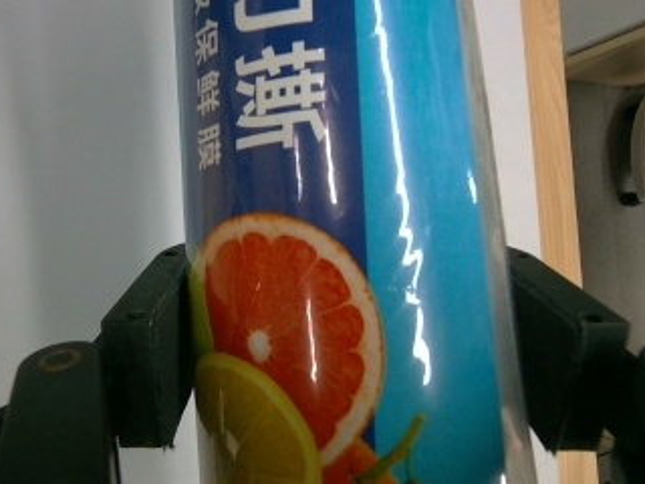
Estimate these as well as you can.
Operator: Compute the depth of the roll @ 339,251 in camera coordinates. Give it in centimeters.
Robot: It's 6.9 centimeters away.
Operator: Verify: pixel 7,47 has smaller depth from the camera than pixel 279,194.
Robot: no
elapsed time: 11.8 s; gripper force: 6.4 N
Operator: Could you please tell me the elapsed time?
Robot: It's 11.8 s.
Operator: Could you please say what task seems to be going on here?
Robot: The gripper seems to be grasping or picking up a packaged item.
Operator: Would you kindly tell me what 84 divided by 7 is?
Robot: 84 divided by 7 is 12.
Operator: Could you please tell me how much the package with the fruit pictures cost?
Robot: Sorry, I can't tell.
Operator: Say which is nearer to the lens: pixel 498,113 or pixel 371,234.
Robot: The closer one is pixel 371,234.
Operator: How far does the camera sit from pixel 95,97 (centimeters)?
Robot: Estimated at 20.9 centimeters.
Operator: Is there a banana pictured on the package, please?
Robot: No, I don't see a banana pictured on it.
